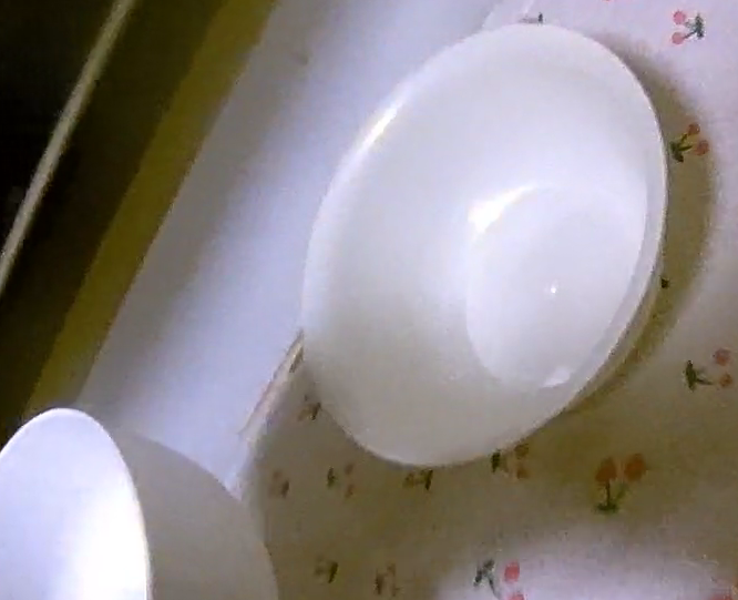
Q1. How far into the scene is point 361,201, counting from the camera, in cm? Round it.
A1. 23 cm

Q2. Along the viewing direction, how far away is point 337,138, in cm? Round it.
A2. 28 cm

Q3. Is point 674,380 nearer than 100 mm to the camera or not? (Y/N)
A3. N

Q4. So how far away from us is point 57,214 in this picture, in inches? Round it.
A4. 10 in

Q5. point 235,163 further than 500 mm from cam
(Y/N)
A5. N

